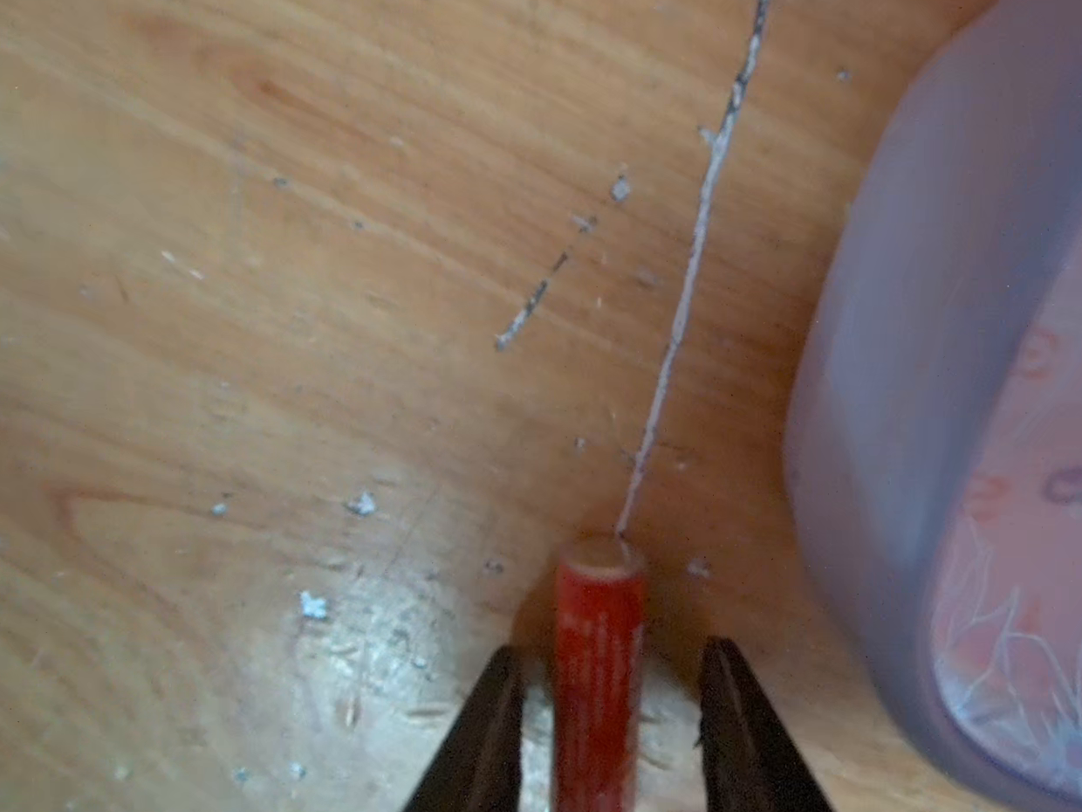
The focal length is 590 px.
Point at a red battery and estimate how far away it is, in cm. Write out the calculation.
Pixel: (598, 571)
Edge pixels: (554, 706), (638, 708)
Size in pixels = √((638 - 554)² + (708 - 706)²) = 84 px
Physical size ≈ 1.2 cm
Distance from the camera = focal length × physical size / size in pixels = 590 × 1.2 / 84 = 8.4 cm
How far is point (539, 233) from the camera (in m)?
0.09
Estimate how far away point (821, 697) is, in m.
0.10
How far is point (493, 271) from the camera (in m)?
0.09
